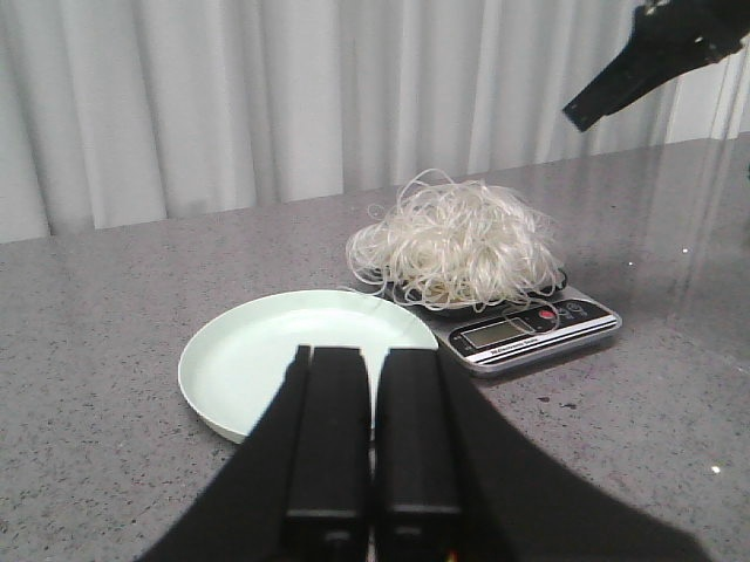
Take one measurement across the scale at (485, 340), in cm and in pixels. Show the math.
True size ~ 14.8 cm
Opposite edges: (439, 343), (620, 320)
Size in the image = sqrt((620 - 439)**2 + (343 - 320)**2) = 182 px
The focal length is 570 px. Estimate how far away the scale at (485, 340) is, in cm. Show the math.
Depth = focal length * true size / size in the image = 570 * 14.8 / 182 = 46.4 cm
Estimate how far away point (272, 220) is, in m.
0.722
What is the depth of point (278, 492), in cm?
7.2
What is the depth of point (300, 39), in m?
0.722
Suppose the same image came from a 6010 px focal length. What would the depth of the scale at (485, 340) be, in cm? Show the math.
Depth = focal length * true size / size in the image = 6010 * 14.8 / 182 = 488.7 cm
